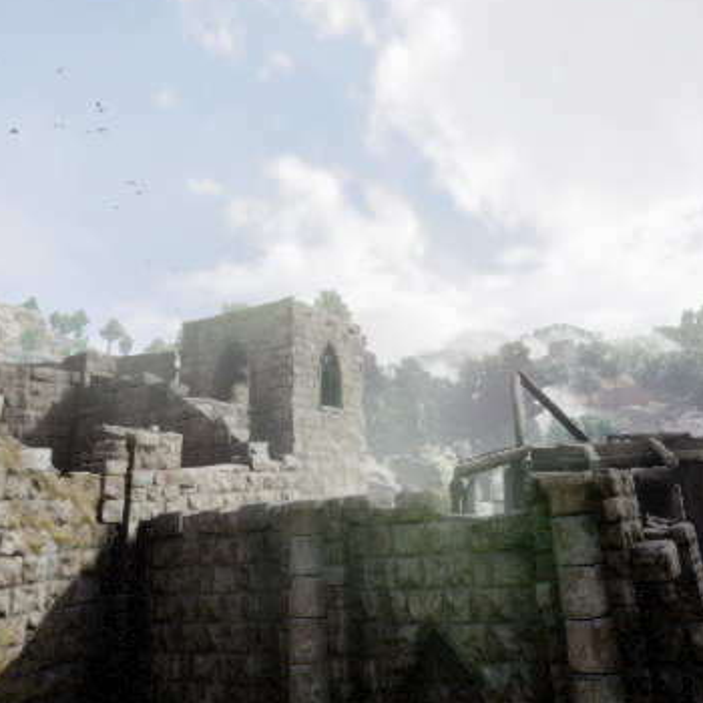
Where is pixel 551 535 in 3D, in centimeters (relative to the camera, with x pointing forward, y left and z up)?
(937, -285, -251)

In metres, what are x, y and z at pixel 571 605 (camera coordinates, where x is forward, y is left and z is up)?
(8.93, -2.95, -3.27)

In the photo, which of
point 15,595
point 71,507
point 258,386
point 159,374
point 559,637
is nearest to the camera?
point 559,637

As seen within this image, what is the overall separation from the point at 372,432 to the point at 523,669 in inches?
2400

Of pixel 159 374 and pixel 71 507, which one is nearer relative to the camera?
pixel 71 507

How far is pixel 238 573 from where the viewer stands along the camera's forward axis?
42.5 ft

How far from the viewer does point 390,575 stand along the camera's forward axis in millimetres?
11132

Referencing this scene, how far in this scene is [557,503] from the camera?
363 inches

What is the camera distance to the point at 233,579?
1300cm

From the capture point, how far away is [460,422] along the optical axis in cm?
6908

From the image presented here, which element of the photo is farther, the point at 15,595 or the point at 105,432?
the point at 105,432

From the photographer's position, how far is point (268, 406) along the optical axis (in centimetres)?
2741

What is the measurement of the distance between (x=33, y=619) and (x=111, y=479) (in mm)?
2669

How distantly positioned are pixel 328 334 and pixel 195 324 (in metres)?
6.04

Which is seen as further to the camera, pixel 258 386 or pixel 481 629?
pixel 258 386

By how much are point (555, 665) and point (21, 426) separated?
1956 cm

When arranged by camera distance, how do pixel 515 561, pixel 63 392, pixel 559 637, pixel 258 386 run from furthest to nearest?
pixel 258 386, pixel 63 392, pixel 515 561, pixel 559 637

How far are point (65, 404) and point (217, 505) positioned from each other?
33.8 feet

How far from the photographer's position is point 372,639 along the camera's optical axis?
1116cm

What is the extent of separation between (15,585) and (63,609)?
1117mm

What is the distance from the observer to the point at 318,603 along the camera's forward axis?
1139 centimetres

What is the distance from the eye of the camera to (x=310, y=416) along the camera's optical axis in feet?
91.2

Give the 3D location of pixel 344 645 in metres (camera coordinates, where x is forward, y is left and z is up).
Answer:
(11.19, 0.03, -4.54)
